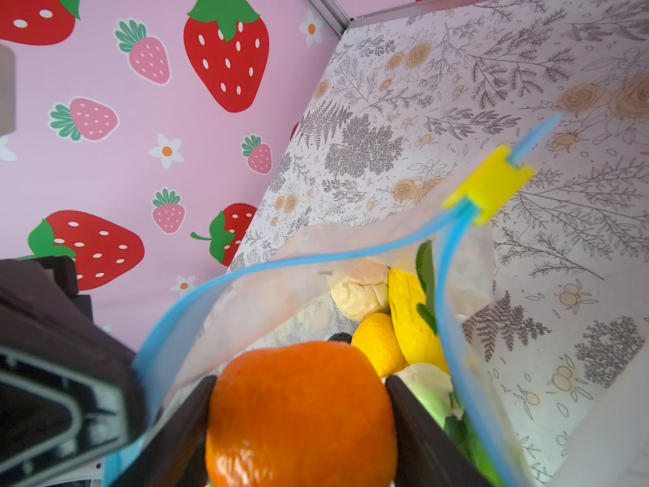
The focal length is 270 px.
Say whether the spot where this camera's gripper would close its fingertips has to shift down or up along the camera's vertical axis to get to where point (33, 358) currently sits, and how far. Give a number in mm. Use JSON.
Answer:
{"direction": "up", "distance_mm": 23}

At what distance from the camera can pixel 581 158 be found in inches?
10.10

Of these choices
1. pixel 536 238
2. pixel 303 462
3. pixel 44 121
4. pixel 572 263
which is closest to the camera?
pixel 303 462

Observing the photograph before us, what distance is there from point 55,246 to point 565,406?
0.76m

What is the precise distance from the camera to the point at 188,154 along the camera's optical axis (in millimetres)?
556

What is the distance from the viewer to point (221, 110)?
1.834 ft

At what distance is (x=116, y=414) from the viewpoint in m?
0.06

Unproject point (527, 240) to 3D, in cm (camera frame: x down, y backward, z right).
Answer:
(-0.3, -26.6, 18.3)

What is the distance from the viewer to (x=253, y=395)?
72mm

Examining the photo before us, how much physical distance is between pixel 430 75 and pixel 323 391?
0.43 metres

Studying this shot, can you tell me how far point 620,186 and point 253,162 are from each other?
59.3 cm

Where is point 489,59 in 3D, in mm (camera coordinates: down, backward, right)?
(-205, -337, 194)

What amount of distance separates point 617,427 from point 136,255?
0.71 meters

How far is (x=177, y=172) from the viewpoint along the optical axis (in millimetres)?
559

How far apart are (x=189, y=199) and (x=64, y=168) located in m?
0.22

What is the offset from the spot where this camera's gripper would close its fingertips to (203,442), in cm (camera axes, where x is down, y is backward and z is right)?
(0.7, 1.5, -2.7)

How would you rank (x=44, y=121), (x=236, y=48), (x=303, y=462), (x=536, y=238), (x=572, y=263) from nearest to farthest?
(x=303, y=462) → (x=572, y=263) → (x=536, y=238) → (x=44, y=121) → (x=236, y=48)

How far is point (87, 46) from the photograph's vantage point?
1.335ft

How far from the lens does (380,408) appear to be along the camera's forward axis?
7.8 cm

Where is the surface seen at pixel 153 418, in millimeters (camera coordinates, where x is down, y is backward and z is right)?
(41, -66, -43)

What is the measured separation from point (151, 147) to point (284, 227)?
305mm

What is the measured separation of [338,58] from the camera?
559 mm

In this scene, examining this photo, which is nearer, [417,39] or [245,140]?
[417,39]

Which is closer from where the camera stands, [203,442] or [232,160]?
[203,442]

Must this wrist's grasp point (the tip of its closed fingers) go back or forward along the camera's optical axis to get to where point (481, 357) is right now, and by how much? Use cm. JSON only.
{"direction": "forward", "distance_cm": 17.0}

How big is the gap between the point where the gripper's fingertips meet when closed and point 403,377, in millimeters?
127

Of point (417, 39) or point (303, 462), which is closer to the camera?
point (303, 462)
